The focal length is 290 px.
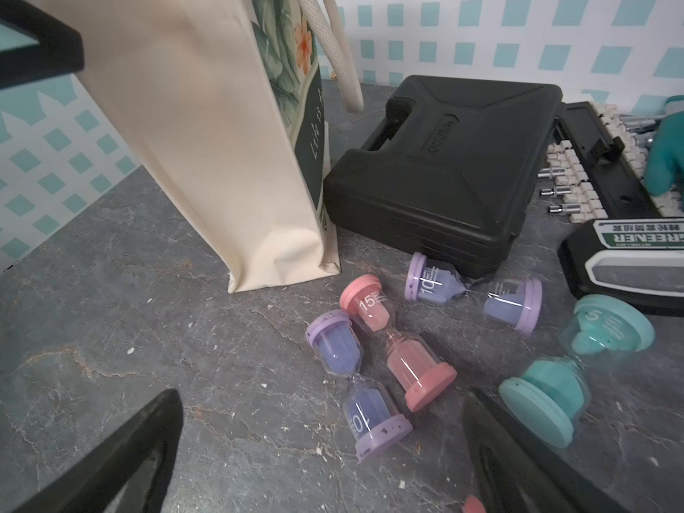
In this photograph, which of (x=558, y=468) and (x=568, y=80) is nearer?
(x=558, y=468)

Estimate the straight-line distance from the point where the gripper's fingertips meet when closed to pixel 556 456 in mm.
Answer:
61

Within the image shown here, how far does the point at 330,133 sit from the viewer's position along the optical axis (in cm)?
48.2

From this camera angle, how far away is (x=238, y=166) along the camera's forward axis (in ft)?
0.72

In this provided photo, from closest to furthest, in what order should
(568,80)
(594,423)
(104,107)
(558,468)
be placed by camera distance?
(558,468) → (104,107) → (594,423) → (568,80)

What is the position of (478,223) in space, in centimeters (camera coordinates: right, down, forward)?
(11.4, -2.7, 25.0)

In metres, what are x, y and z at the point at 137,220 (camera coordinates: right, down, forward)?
(-0.336, -0.056, 0.448)

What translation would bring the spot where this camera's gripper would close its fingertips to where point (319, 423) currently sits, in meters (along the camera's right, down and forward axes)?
(-0.013, 0.082, 0.147)

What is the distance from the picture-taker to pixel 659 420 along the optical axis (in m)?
0.21

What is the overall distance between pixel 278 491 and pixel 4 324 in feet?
1.49

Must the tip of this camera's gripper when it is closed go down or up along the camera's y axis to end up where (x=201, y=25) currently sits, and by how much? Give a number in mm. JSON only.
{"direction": "up", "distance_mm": 166}

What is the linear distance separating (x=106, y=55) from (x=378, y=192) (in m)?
0.22

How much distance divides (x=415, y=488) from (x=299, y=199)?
0.22m

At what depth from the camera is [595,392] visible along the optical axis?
0.23m

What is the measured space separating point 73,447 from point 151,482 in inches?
11.63

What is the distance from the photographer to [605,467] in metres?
0.20

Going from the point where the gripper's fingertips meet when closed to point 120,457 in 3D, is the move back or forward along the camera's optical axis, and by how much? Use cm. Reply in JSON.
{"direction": "back", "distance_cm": 2.9}

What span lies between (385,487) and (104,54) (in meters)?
0.31

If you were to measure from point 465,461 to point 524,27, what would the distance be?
504 mm

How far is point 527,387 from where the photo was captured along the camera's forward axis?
200 millimetres

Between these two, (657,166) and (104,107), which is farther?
(657,166)

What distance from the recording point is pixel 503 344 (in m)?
0.26

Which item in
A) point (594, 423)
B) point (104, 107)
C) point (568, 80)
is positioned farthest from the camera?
point (568, 80)

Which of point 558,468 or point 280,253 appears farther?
point 280,253

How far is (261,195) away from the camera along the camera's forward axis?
24.1 centimetres

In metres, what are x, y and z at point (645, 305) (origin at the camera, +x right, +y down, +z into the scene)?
(0.237, 0.035, 0.243)

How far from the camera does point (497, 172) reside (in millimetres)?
277
